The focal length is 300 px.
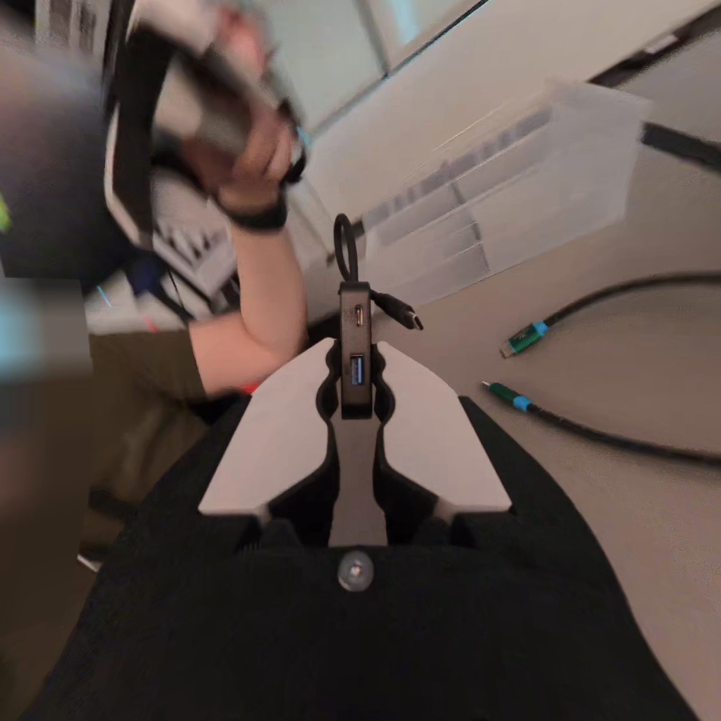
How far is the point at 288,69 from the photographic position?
2.126 m

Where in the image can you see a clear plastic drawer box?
(487, 187)

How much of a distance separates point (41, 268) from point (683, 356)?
6.356 ft

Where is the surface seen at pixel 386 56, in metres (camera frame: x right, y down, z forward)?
(0.177, -2.058, 2.048)

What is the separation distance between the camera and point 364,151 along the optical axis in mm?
2397

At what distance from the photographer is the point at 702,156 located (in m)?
0.299

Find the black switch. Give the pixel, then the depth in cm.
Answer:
(355, 374), 12.3 cm

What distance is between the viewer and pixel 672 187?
296 mm

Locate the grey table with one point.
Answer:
(585, 507)

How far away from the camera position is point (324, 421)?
0.085m

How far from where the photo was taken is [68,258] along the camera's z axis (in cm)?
130.3

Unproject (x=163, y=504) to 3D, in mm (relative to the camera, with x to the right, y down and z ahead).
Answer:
(-42, 31, 64)

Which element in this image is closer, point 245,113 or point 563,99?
point 245,113

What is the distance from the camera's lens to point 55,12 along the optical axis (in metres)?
0.161

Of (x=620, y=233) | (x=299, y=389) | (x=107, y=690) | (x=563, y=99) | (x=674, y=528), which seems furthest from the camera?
(x=563, y=99)

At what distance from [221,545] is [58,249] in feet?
5.947

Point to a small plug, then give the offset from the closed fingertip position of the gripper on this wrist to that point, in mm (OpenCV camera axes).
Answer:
(406, 314), offset (21, -13, -11)

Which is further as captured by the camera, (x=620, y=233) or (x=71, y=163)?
(x=71, y=163)

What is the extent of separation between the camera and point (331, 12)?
1.929 metres

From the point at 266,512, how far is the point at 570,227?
1.256 feet
